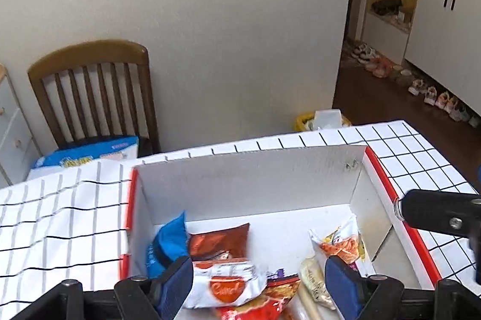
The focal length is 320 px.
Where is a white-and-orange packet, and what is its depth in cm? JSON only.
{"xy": [223, 285], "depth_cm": 25.6}
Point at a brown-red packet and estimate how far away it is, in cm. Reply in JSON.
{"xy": [220, 241], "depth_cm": 34.3}
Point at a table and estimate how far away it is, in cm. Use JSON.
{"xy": [8, 226], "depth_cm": 38.2}
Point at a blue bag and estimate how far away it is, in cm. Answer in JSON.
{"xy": [167, 239], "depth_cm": 32.6}
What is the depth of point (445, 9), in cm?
169.8
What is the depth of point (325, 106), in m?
1.394
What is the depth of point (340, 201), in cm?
43.0
